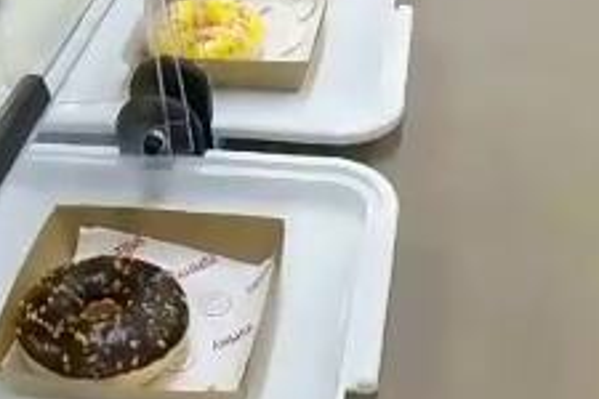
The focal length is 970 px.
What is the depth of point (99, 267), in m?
0.536
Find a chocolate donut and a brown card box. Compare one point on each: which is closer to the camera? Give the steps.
Chocolate donut: at (102, 320), depth: about 50.7 cm
Brown card box: at (251, 240), depth: about 56.1 cm
Compare the depths: 50.7 < 56.1
Closer: chocolate donut
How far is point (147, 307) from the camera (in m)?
0.513
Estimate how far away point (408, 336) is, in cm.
53.2
